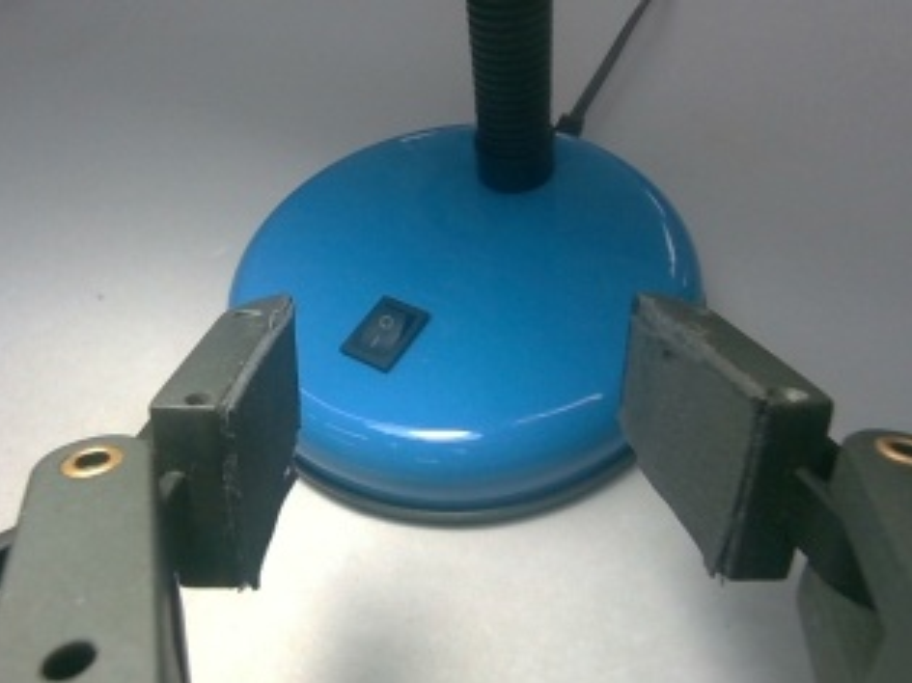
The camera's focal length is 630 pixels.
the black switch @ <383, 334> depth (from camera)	16.2 centimetres
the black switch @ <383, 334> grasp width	1.9 centimetres
